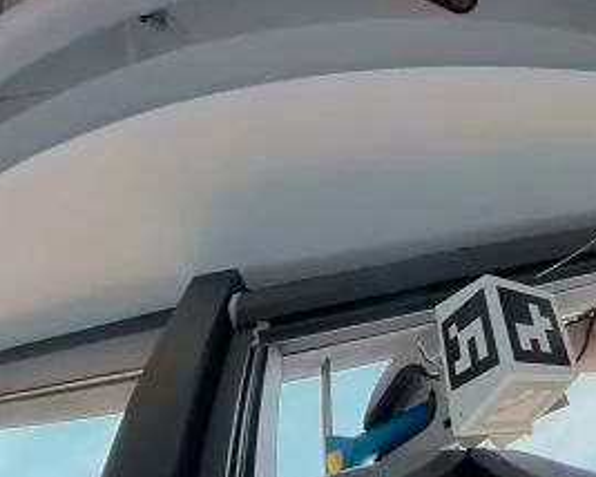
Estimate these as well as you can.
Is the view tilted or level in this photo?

Tilted, looking upward

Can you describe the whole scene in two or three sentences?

The camera points up at a broad, pale surface with a curved grey band above it. Below are windows with dark framing and bright, bluish light behind the glass. In the lower right are a white cube with black marker patterns and a blue item with a yellowish-orange part near its end.

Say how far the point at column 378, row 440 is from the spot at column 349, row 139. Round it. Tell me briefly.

About 37 cm apart.

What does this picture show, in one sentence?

It is a tilted view looking up at a pale ceiling and dark-framed windows, with part of a gripper carrying a black-and-white marker cube in the lower right.

